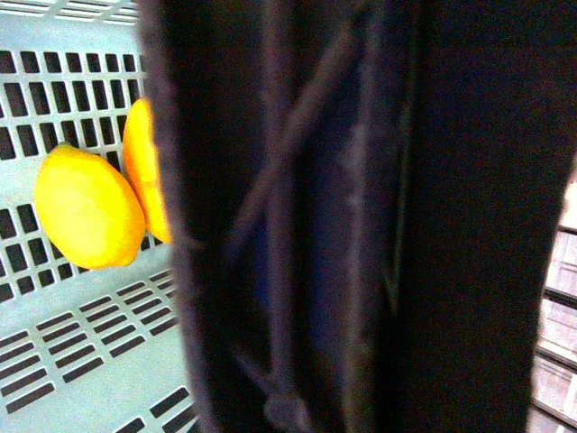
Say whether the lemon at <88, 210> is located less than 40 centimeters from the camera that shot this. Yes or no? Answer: Yes
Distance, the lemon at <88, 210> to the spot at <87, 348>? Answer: 9.5 centimeters
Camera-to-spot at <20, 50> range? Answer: 22.0 centimeters
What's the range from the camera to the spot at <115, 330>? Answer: 26.1 centimeters
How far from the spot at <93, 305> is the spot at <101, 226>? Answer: 7.9 centimeters
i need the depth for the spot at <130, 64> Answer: 26.4 centimeters
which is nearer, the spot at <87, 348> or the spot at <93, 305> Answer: The spot at <87, 348>
